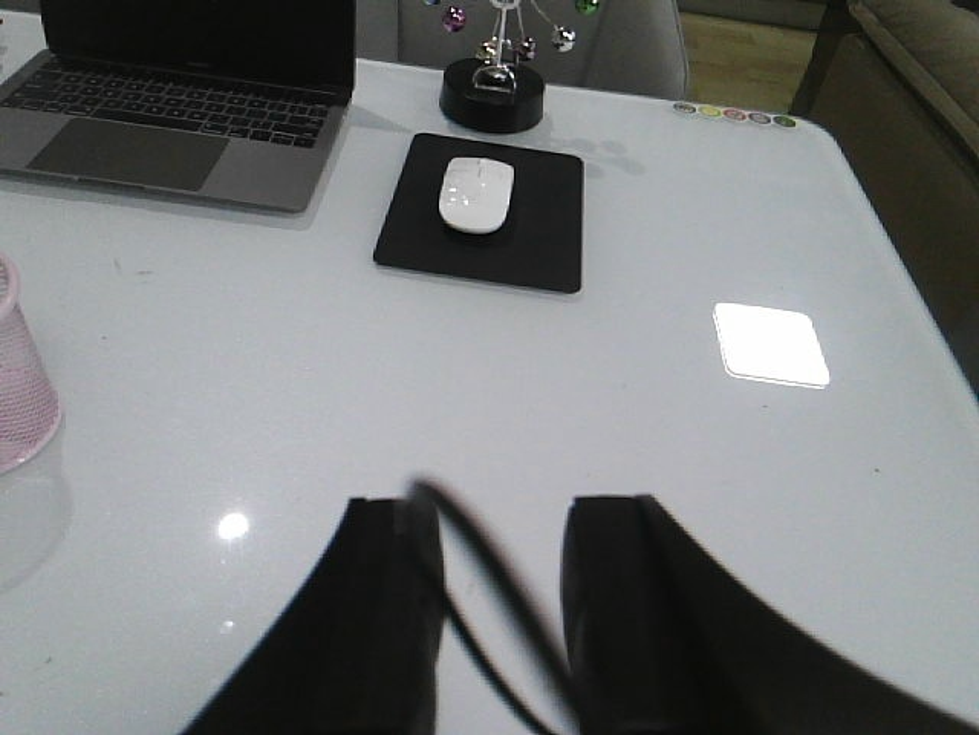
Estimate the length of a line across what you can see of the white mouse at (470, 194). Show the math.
Actual span: about 5.7 cm
Edge pixels: (440, 189), (508, 201)
Apparent span = sqrt((508 - 440)^2 + (201 - 189)^2) = 69 px
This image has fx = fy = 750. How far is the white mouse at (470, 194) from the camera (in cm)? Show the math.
Depth = focal length * actual span / apparent span = 750 * 5.7 / 69 = 62.0 cm
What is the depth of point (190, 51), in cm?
73.6
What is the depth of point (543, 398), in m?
0.50
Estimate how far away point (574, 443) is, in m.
0.47
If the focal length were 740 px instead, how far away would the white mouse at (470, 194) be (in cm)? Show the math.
Depth = focal length * actual span / apparent span = 740 * 5.7 / 69 = 61.1 cm
